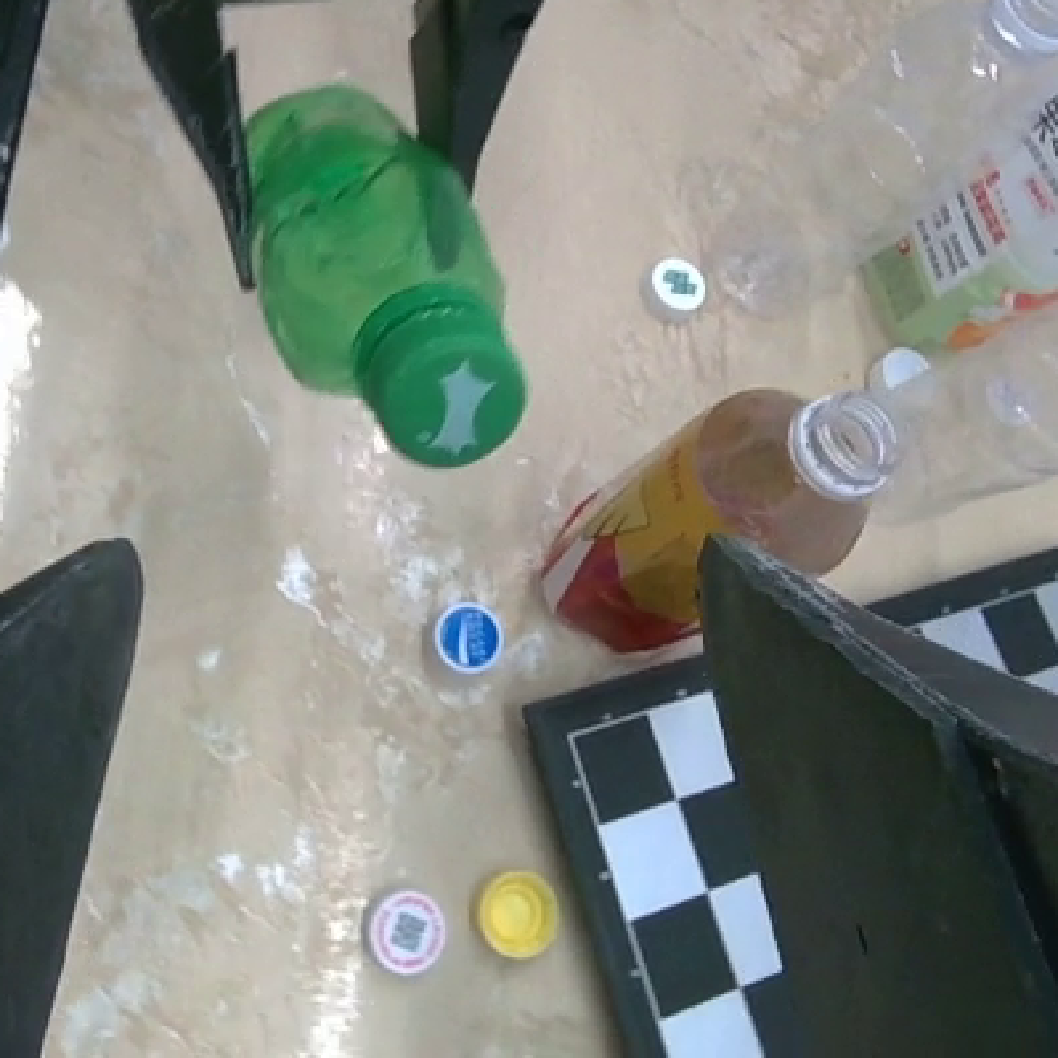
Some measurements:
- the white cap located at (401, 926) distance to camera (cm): 38.2
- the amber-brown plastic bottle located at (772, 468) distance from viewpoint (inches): 12.4
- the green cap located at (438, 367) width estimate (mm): 28
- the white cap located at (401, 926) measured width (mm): 30
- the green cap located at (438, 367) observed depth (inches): 7.6
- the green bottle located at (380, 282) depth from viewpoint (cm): 21.8
